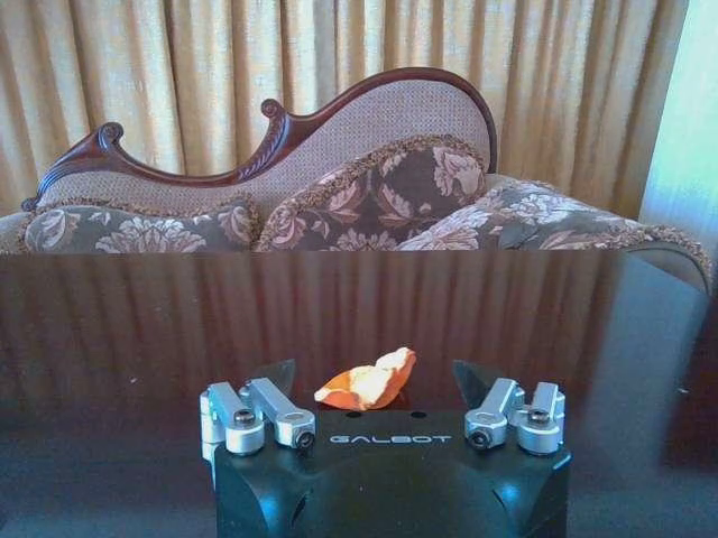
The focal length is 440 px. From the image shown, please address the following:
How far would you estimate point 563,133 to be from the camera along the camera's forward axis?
2.115m

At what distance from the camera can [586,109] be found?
212.3 centimetres

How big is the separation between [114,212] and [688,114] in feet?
6.742

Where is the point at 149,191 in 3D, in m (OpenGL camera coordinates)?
(-0.718, 0.281, -1.525)

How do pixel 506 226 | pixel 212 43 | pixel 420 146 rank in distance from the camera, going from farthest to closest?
pixel 212 43 > pixel 420 146 > pixel 506 226

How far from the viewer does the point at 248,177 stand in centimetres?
158.9

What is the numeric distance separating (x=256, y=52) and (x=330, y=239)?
1.109 meters

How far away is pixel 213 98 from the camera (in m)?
1.993

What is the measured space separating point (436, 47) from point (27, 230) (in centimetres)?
178.7

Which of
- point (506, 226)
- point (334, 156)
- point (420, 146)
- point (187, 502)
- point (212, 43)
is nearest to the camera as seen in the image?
point (187, 502)

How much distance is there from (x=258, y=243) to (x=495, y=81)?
55.33 inches

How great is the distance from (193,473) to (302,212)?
3.956 ft

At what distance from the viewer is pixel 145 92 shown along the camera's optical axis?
1974mm

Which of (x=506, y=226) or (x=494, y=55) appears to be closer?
(x=506, y=226)

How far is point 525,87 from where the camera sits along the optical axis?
6.841 feet

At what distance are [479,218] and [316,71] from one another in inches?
47.97

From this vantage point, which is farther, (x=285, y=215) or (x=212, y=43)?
(x=212, y=43)

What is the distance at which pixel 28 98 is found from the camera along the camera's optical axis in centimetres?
192.8

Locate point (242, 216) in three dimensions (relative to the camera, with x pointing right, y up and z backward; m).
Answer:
(-0.369, 0.179, -1.441)

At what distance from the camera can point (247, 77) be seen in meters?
1.983

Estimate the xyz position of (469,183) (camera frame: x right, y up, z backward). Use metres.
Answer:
(0.354, 0.274, -1.364)

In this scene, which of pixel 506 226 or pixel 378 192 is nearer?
pixel 506 226

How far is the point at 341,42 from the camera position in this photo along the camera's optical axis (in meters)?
1.959
